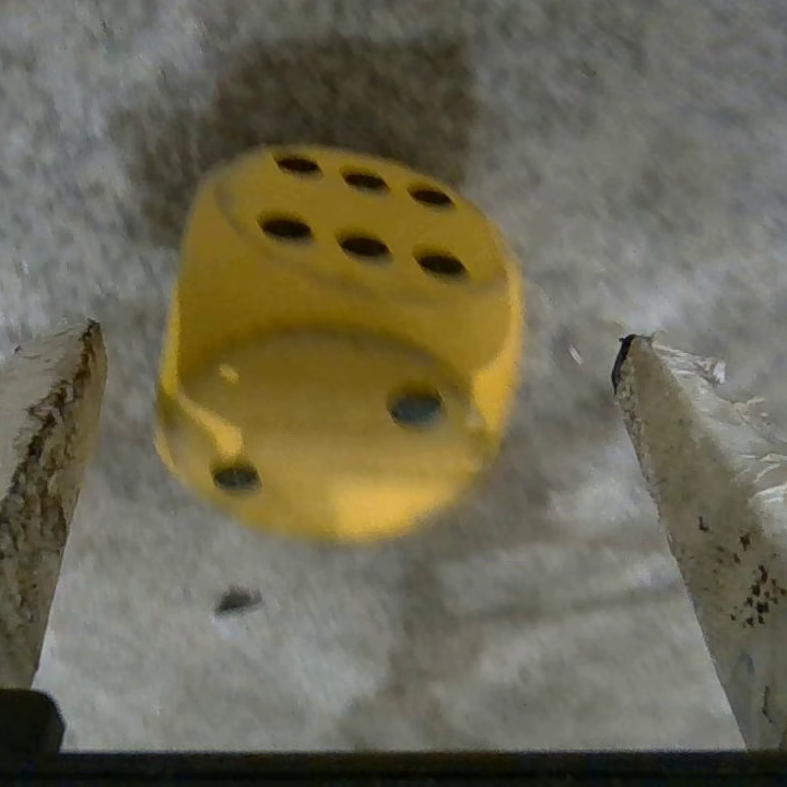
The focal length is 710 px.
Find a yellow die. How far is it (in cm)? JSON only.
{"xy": [347, 329], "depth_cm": 9.6}
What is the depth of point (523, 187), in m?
0.134
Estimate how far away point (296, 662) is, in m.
0.246
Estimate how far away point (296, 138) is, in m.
0.130
